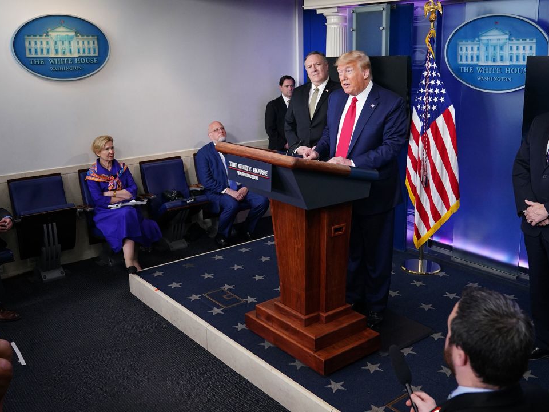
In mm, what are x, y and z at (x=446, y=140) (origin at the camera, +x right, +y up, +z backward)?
(1536, 583, -5170)

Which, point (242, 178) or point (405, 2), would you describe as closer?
point (242, 178)

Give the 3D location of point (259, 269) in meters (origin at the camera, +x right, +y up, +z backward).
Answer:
(-0.14, -0.61, -5.55)

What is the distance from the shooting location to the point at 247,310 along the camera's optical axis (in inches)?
182

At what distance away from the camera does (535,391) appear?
5.68 feet

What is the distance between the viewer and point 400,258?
19.2ft

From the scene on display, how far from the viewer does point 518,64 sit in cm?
502

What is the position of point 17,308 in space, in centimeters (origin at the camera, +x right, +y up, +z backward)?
(-225, -89, -506)

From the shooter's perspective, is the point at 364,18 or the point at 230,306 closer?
the point at 230,306

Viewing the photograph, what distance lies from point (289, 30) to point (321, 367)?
5371 mm

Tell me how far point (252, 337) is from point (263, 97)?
168 inches

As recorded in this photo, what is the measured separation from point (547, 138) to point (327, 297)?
1.71 metres

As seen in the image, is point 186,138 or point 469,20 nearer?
point 469,20

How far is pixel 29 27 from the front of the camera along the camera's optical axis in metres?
5.71

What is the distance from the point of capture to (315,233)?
3.59 metres

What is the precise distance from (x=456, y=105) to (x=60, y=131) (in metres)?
4.03

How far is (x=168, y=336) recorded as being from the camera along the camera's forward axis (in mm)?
4438

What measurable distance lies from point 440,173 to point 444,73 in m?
1.07

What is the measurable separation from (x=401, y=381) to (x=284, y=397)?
1.87 m

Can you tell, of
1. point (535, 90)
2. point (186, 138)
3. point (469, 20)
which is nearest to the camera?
point (535, 90)

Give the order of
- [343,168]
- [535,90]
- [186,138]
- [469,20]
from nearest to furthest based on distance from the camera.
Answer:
[343,168] < [535,90] < [469,20] < [186,138]

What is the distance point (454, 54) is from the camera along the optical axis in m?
5.48

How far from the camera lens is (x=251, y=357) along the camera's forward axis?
12.3ft
